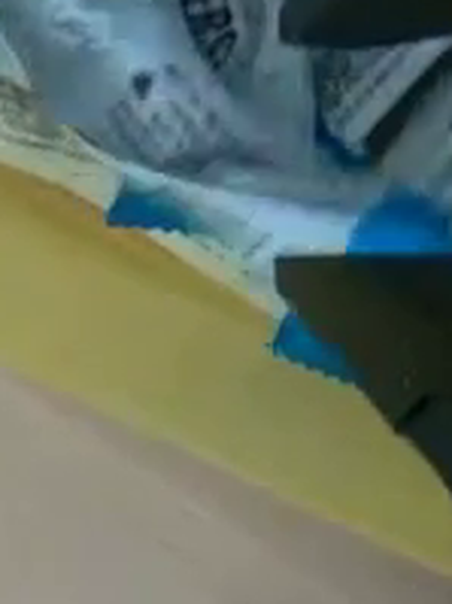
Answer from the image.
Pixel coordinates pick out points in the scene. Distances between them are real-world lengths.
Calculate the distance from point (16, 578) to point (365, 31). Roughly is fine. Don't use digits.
one hundred fifty-five millimetres
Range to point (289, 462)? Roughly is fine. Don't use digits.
two hundred nine millimetres
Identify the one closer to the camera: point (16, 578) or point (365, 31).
point (365, 31)
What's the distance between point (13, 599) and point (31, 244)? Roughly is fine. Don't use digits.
seventy-eight millimetres
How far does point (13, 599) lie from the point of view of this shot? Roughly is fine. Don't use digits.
two hundred thirteen millimetres
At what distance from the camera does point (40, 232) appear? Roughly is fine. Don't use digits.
one hundred ninety-two millimetres
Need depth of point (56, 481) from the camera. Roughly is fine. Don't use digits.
two hundred six millimetres
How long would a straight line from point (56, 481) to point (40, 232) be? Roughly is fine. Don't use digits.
fifty-three millimetres
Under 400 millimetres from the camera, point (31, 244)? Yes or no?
yes
